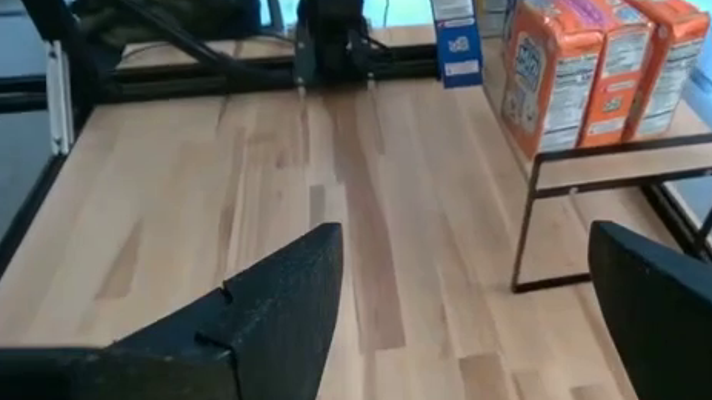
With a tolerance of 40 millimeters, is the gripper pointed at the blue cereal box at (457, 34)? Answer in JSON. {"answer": true}
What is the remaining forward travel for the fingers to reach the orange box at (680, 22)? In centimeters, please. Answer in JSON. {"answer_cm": 29.8}
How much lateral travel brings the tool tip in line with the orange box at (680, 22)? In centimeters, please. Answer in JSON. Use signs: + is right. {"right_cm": 18.5}
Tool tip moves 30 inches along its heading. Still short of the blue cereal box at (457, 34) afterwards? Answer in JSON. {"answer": false}
